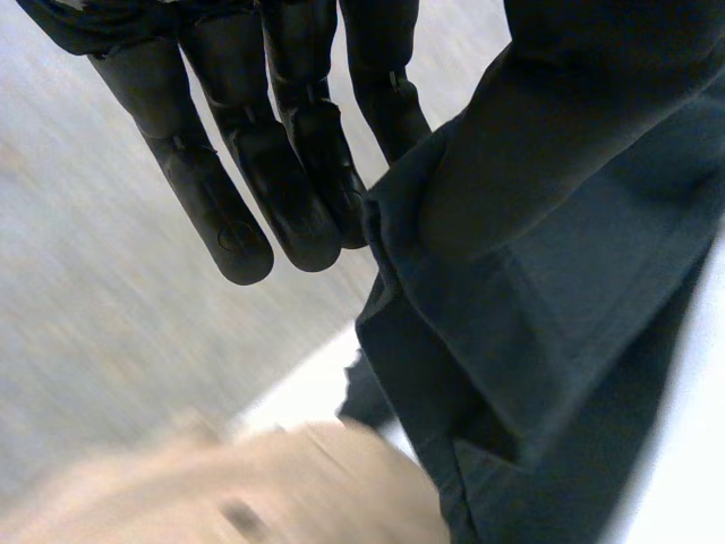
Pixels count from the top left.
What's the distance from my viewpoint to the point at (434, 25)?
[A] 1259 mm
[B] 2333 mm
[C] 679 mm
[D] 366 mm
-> [C] 679 mm
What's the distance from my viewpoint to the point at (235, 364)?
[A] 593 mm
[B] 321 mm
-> [A] 593 mm
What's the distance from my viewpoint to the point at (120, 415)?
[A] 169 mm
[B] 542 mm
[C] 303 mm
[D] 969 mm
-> [B] 542 mm
